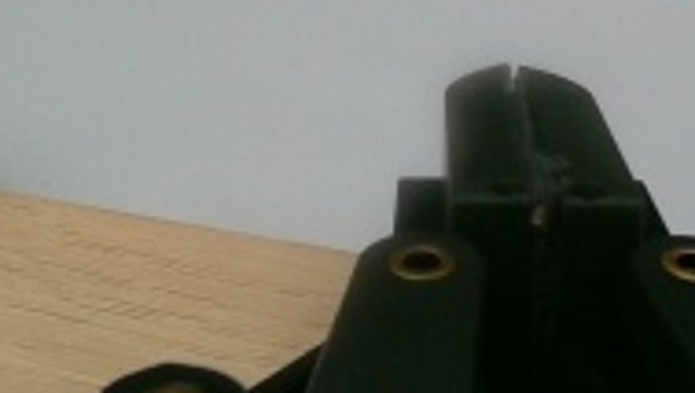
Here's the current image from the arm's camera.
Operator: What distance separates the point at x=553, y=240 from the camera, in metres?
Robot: 0.077
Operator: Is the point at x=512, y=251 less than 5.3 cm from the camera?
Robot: no
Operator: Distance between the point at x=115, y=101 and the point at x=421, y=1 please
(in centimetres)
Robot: 13.7
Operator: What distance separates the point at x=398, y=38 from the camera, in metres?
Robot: 0.337
